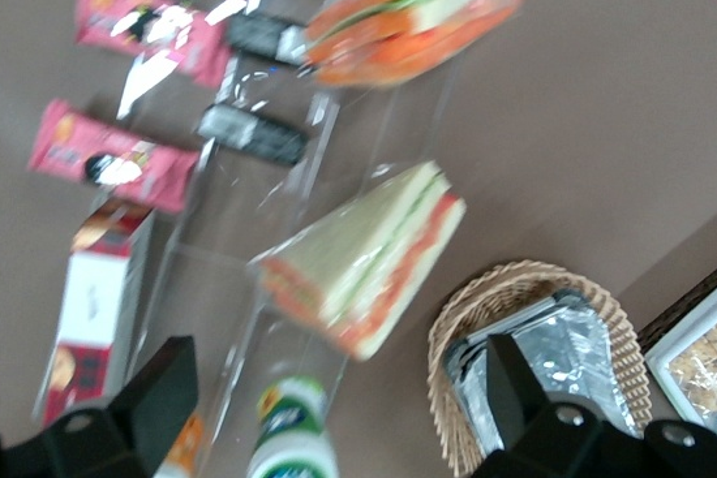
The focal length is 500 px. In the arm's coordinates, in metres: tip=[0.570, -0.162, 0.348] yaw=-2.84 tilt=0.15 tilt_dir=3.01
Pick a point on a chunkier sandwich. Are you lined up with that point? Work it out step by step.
Chunkier sandwich: at (347, 276)
Going straight down, the gripper lands at: (321, 154)
Error right in the image ≈ 0.008 m
Error up in the image ≈ -0.028 m
Image right, in the arm's axes = (cos(yaw), sin(yaw)) = (cos(-2.84), sin(-2.84)) = (-0.955, -0.297)
Image up, in the arm's axes = (-sin(yaw), cos(yaw)) = (0.297, -0.955)
Move = error right × image right + error up × image up = 0.008 × (-0.955, -0.297) + (-0.028) × (0.297, -0.955) = (-0.016, 0.024) m
Target = tip + move = (0.570, -0.162) + (-0.016, 0.024) = (0.554, -0.138) m
Distance to move = √((-0.016)² + 0.024²) = 0.029 m
Lined up (within 0.02 m)? 0.029 ≥ 0.02, so no
